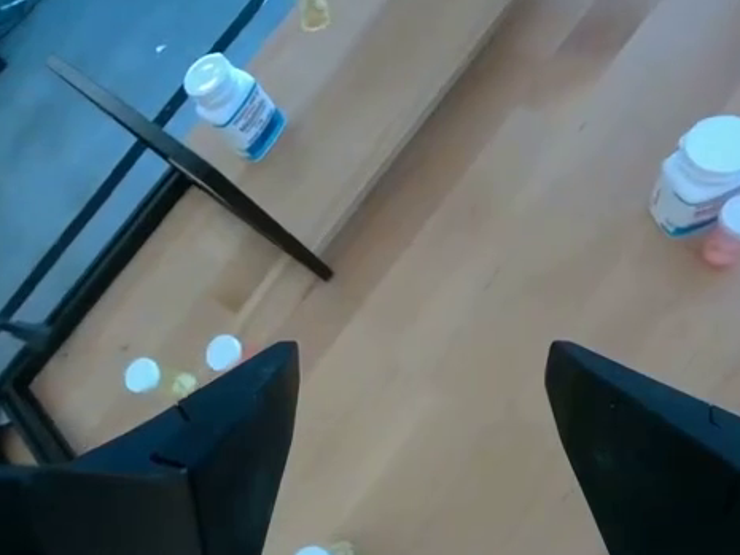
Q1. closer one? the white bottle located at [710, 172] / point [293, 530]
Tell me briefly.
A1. The white bottle located at [710, 172], I think.

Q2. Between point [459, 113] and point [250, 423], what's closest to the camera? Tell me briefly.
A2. The closer one is point [250, 423].

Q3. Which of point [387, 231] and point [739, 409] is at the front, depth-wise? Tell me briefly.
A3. The closer one is point [739, 409].

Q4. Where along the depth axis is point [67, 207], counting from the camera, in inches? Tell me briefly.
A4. Close to 72 inches.

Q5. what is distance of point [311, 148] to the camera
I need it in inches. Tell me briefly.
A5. Close to 17 inches.

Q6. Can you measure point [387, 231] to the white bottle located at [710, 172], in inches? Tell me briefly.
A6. roughly 9 inches

